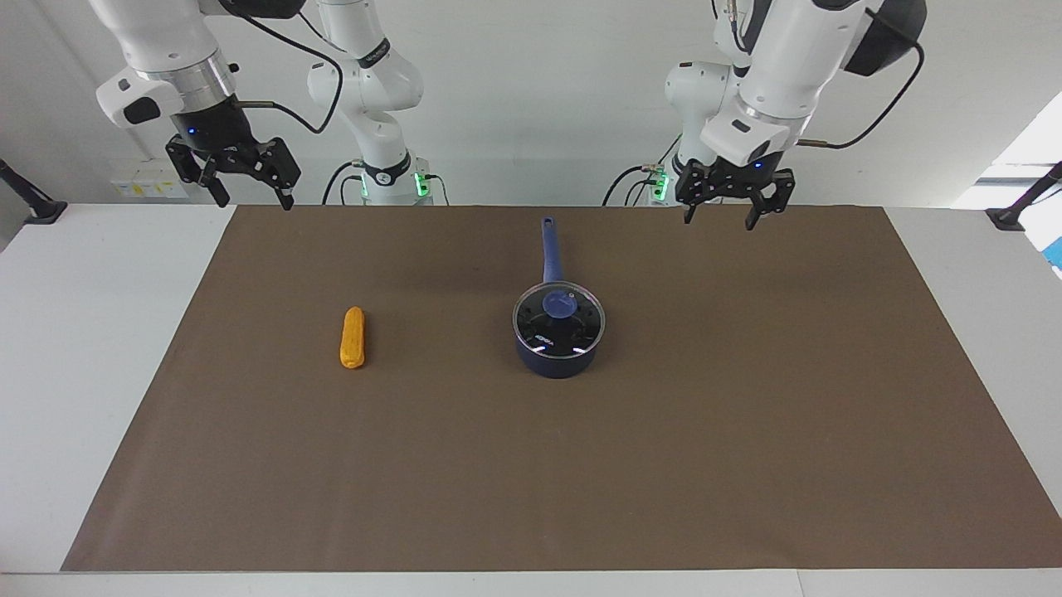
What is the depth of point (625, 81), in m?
1.68
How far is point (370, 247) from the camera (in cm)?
116.3
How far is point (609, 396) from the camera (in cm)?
94.9
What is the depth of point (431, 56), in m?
1.60
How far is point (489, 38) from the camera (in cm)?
155.1
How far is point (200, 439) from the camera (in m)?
0.89
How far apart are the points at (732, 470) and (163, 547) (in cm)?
92.1
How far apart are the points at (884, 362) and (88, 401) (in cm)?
150.0
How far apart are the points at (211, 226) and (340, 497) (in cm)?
74.6
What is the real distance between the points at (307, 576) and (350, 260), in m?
0.63
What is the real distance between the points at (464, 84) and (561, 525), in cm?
139.2
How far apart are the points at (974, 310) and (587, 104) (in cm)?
121.6
